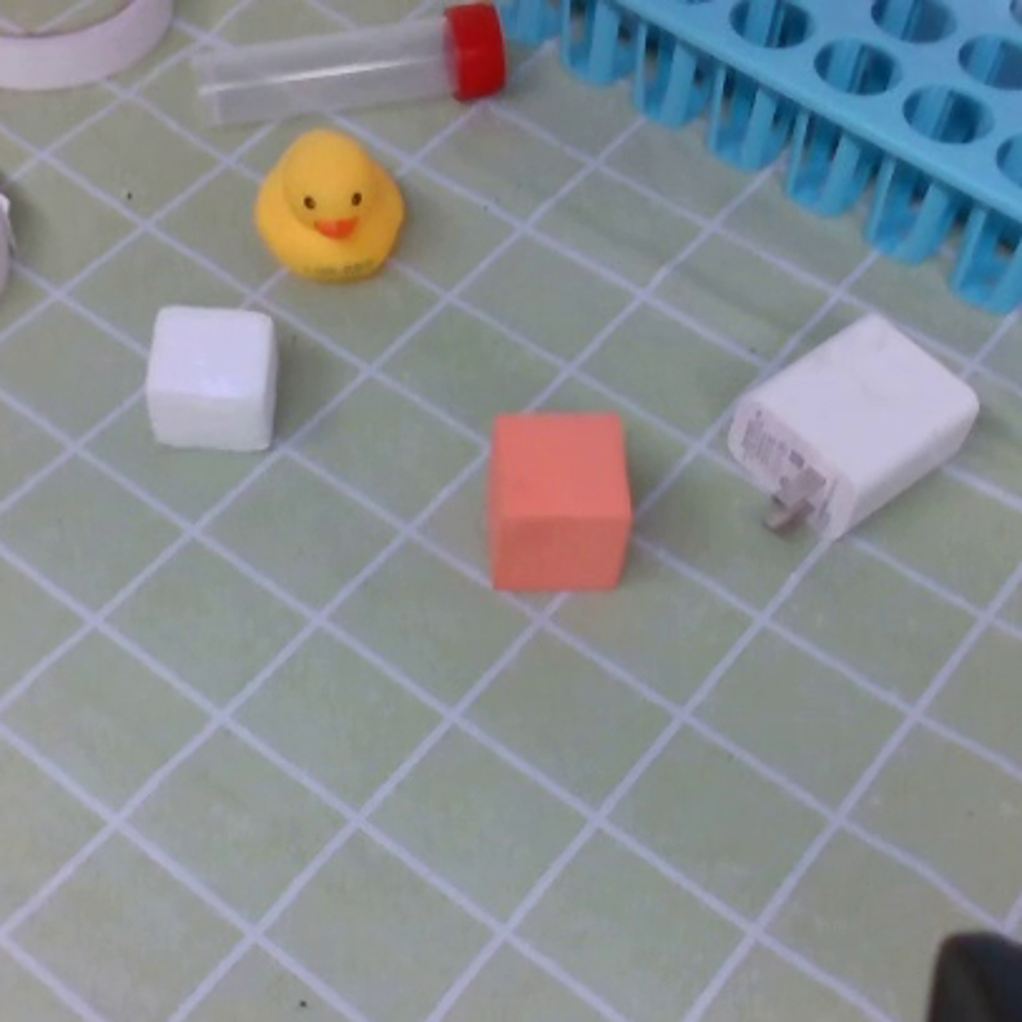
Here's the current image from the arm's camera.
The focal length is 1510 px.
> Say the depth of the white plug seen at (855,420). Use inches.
18
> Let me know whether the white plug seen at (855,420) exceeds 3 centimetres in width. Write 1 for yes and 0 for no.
1
